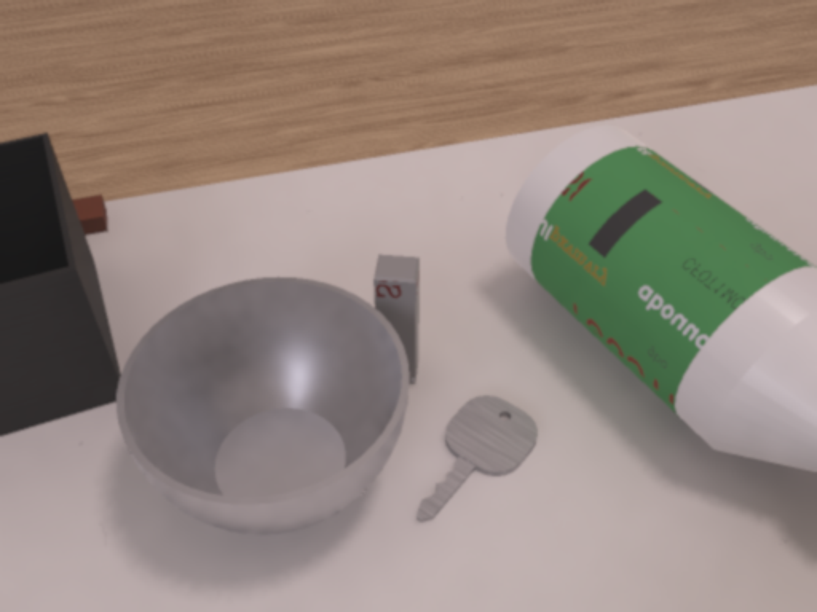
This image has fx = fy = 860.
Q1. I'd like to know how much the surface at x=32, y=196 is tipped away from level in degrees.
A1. 90

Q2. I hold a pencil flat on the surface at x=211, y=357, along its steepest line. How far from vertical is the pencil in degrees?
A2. 23

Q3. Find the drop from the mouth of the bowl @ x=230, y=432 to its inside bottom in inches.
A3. 1.7

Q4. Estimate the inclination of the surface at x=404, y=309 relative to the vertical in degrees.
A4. 0

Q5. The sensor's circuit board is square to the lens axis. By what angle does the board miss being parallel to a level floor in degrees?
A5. 44

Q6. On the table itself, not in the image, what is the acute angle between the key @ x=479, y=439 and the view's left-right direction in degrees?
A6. 52

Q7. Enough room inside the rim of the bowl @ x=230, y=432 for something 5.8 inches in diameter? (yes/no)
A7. no

